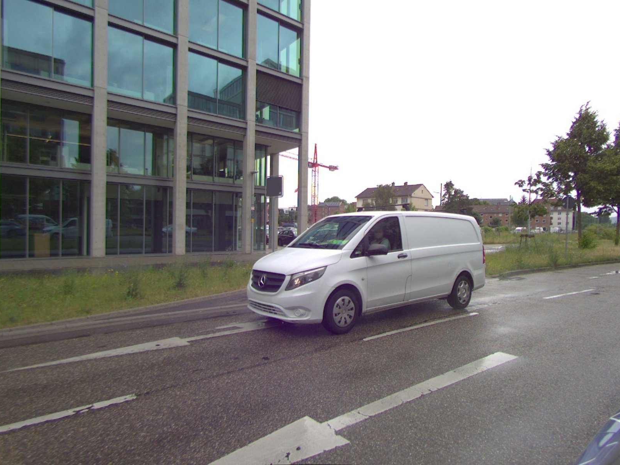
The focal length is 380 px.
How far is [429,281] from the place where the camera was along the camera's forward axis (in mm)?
6919

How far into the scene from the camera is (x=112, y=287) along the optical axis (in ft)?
27.7

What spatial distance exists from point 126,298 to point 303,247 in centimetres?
365

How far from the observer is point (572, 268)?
1576cm

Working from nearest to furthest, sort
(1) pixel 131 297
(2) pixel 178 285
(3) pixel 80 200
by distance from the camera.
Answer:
(1) pixel 131 297
(2) pixel 178 285
(3) pixel 80 200

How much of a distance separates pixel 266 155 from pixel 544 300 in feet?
65.2

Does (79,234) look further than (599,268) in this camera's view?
Yes

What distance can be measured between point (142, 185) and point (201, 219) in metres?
3.75

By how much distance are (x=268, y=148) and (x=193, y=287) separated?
18.9m

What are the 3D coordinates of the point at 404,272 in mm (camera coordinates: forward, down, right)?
(6470, 649, 1589)

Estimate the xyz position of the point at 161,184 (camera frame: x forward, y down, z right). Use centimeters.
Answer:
(2101, -253, -811)

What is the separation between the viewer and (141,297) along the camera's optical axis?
7869 mm

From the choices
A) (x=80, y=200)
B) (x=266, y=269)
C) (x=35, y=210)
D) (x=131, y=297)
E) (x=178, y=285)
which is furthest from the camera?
(x=80, y=200)

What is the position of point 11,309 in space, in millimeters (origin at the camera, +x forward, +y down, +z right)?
(6481, 1242, -4989)

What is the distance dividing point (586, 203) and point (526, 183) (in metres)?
10.9

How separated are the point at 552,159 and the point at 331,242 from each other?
1087 inches

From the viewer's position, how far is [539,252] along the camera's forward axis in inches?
739

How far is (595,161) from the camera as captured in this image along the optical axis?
2587cm

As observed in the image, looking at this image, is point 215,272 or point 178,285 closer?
point 178,285

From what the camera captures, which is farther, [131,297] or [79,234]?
[79,234]

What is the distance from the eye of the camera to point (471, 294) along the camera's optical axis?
25.2 ft

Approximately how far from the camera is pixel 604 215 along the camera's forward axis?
35361mm

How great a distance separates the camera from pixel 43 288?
8452mm
